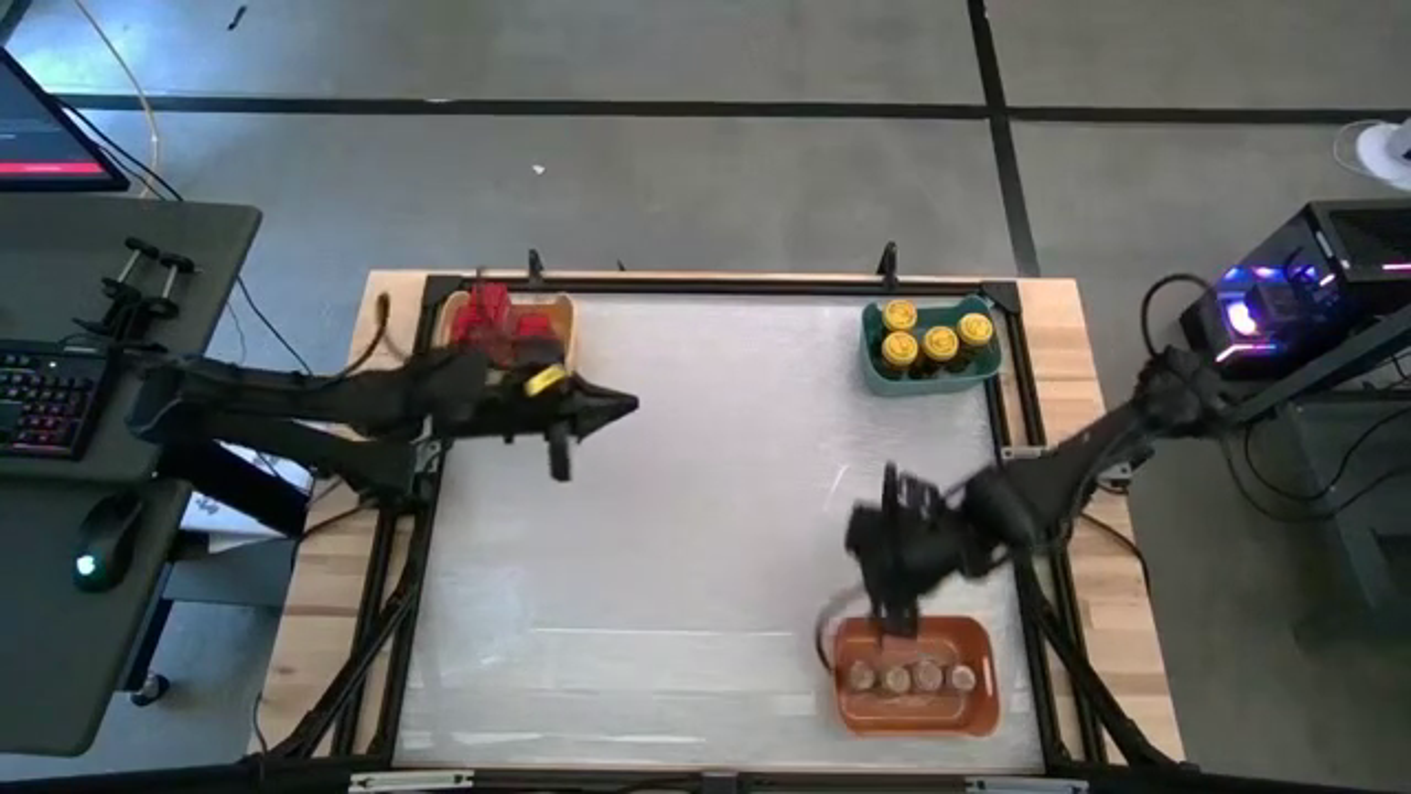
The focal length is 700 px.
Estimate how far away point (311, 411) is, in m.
0.709
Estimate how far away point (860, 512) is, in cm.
74.7
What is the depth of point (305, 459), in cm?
84.2
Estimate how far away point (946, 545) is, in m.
0.637
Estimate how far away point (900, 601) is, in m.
0.641
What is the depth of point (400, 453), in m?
0.921
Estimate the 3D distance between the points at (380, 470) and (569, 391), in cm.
31.1
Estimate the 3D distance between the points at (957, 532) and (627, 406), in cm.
35.9
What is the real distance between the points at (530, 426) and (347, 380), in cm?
19.0
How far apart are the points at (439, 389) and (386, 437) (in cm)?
11.6
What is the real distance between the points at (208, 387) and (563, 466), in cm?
35.5
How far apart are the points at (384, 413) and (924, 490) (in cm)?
58.7
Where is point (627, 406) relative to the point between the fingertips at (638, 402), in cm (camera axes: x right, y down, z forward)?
-1.1, 0.5, -1.0
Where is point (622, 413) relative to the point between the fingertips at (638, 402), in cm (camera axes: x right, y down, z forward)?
-1.6, 1.2, -0.7
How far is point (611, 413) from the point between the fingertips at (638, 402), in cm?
3.3
